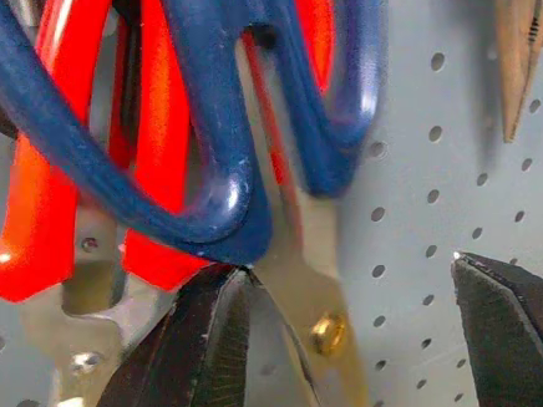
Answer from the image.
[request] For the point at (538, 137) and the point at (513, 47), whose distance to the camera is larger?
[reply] The point at (538, 137).
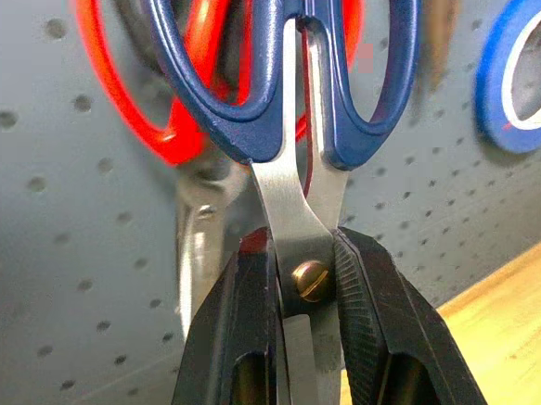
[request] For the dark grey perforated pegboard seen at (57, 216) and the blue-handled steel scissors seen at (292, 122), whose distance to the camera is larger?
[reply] The dark grey perforated pegboard.
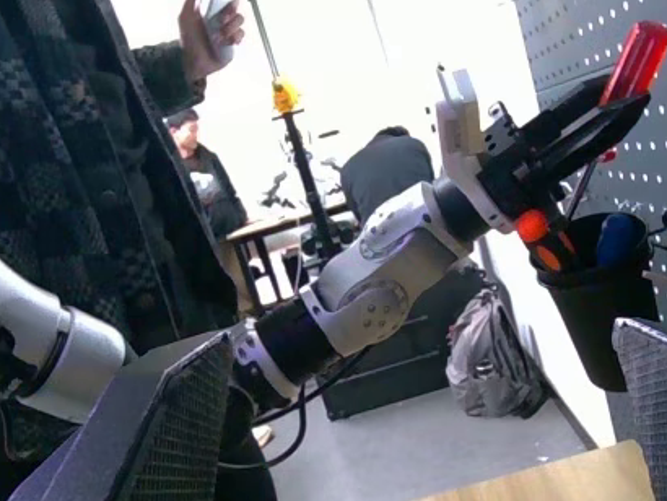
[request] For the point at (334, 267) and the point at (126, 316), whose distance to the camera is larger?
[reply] The point at (126, 316).
